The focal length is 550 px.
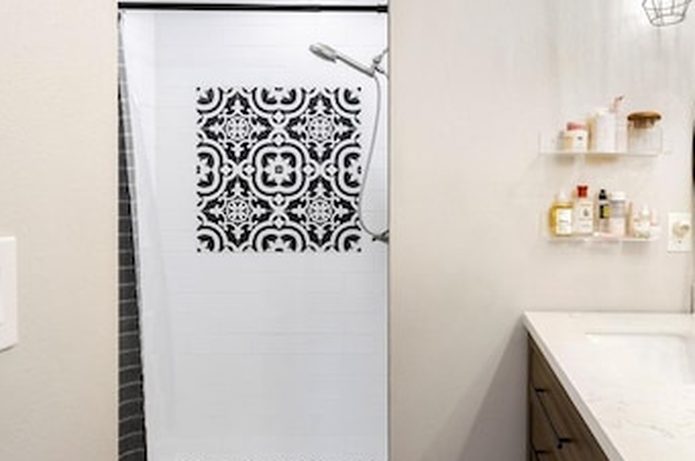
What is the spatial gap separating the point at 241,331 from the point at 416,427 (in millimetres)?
1162

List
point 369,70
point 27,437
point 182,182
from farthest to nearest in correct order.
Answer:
point 182,182
point 369,70
point 27,437

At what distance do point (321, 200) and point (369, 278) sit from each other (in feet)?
1.42

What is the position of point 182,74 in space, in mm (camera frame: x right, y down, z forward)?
(-736, -732, 2688)

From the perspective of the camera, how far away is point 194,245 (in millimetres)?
2756

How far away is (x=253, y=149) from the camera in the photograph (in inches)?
105

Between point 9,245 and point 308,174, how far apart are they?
2.01 m

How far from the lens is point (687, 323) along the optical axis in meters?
1.55

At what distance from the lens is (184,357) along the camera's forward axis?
2799 mm

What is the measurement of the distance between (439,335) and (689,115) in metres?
1.11

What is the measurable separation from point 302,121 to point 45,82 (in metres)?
1.95

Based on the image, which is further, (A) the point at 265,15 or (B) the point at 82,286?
(A) the point at 265,15

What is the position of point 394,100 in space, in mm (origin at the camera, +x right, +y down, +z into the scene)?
(163, -424, 1774)

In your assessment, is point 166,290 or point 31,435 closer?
point 31,435

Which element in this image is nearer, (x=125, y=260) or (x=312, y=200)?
(x=125, y=260)

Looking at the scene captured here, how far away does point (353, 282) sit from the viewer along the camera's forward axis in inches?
105

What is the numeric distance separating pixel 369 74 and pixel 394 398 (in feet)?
4.16

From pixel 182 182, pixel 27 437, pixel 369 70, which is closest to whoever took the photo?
pixel 27 437

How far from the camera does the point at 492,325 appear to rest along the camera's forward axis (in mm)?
1794

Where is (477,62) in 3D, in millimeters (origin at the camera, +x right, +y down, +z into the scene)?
(435, -555, 1740)

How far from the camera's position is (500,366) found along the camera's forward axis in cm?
180

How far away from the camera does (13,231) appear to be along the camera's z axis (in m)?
0.67

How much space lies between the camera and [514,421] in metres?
1.82
